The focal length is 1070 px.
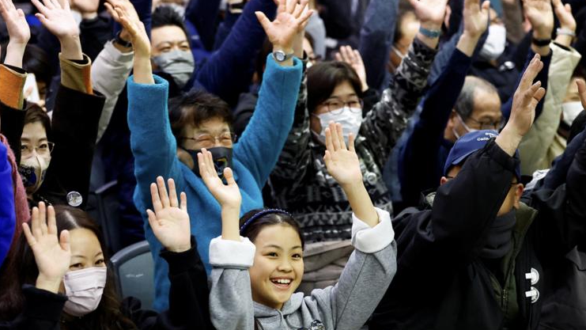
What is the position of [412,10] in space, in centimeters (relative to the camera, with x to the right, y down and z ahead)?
(77, -99, 696)

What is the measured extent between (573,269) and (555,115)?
54.3 inches

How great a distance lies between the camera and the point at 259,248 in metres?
3.53

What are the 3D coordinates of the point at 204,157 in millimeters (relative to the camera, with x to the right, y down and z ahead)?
(-292, -24, 3530)

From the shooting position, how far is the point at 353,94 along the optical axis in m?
4.94

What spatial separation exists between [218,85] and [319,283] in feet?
4.82

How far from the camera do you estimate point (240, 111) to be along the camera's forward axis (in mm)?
5129

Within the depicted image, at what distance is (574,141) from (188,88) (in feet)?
7.08

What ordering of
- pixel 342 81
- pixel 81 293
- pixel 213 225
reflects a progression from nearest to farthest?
pixel 81 293 → pixel 213 225 → pixel 342 81

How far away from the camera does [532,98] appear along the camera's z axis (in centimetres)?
369

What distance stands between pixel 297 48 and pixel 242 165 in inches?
29.7

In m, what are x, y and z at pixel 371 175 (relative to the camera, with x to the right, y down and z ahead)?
(0.35, 0.05, 4.85)

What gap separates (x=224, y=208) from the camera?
3.35 meters

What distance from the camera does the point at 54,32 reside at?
4.09m

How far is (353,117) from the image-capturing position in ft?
16.0

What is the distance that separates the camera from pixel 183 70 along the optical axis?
5560 millimetres

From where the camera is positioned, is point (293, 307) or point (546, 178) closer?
point (293, 307)

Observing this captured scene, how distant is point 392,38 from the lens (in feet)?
20.9

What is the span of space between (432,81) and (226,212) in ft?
9.12

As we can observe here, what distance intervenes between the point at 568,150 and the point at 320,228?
109 cm

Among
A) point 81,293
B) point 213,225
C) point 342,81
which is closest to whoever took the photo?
point 81,293

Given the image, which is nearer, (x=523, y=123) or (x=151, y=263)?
(x=523, y=123)
